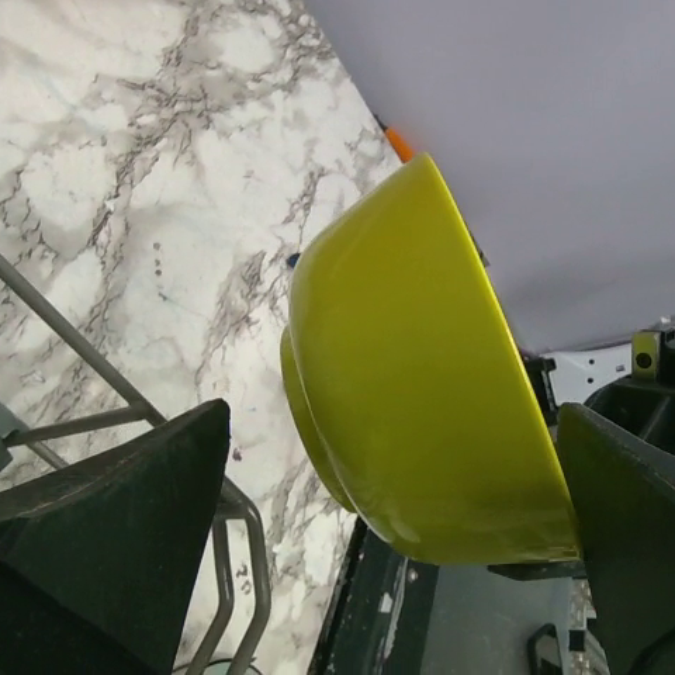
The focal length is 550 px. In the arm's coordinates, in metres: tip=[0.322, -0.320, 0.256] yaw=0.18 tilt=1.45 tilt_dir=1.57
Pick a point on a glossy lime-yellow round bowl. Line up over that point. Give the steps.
Glossy lime-yellow round bowl: pixel (414, 401)
Where the gripper would land: (7, 508)
Gap right in the picture: about -0.026 m (as if seen from straight overhead; perspective puts the point's pixel right of the landing spot)
Gap up in the picture: about -0.010 m (as if seen from straight overhead; perspective puts the point's pixel above the landing spot)
Picture right, in the arm's axes = (cos(yaw), sin(yaw)) = (cos(0.18), sin(0.18)) = (0.984, 0.179)
Picture up, in the arm's axes = (-sin(yaw), cos(yaw)) = (-0.179, 0.984)
Move = gap right * picture right + gap up * picture up = -0.026 * (0.984, 0.179) + (-0.010) * (-0.179, 0.984) = (-0.024, -0.014) m
Target = tip + move = (0.322, -0.320) + (-0.024, -0.014) = (0.298, -0.334) m
Length of the move = sqrt((-0.024)^2 + (-0.014)^2) = 0.028 m
Lined up before moving (within 0.02 m)? 0.028 >= 0.02, so no
